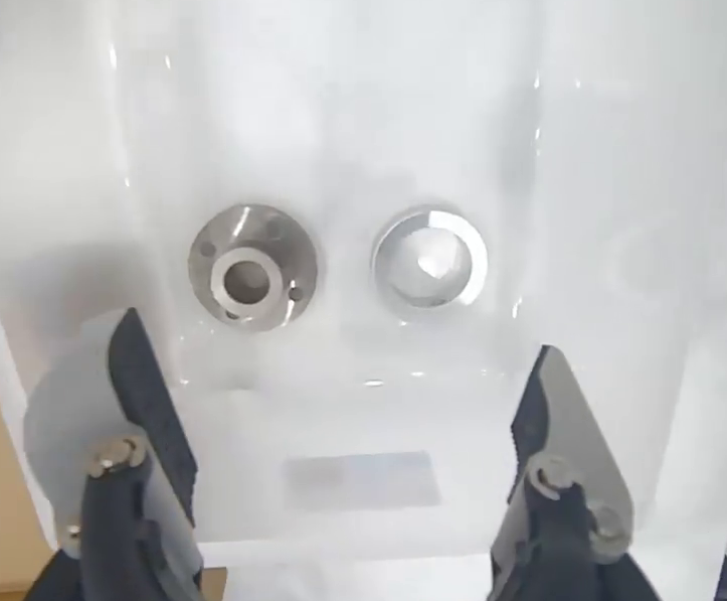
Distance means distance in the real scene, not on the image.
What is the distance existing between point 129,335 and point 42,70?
12.8cm

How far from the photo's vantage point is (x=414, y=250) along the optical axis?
0.735 ft

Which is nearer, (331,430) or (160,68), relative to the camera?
(160,68)

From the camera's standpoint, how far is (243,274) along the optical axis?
20.0cm

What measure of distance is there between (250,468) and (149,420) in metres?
0.172

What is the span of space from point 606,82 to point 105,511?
0.762ft

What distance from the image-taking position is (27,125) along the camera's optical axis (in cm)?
16.3

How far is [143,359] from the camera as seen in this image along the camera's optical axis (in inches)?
4.44

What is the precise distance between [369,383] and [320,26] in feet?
0.519

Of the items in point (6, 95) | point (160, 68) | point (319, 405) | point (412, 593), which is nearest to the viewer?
point (6, 95)

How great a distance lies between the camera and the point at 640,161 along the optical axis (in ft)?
0.713

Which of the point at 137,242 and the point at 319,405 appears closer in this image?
the point at 137,242

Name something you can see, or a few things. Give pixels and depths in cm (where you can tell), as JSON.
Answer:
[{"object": "plain metal ring", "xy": [430, 273]}, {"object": "flanged metal hub", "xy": [252, 276], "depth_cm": 20.0}, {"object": "shallow white tray", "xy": [9, 230], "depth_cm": 14.8}]

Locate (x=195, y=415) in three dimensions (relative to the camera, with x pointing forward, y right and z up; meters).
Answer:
(0.242, -0.088, -0.060)

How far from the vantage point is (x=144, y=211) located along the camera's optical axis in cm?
20.8

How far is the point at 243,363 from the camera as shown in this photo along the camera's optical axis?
0.770ft

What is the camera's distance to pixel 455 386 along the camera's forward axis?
24.7 cm

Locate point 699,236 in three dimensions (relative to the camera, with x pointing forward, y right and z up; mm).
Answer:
(214, 141, 27)
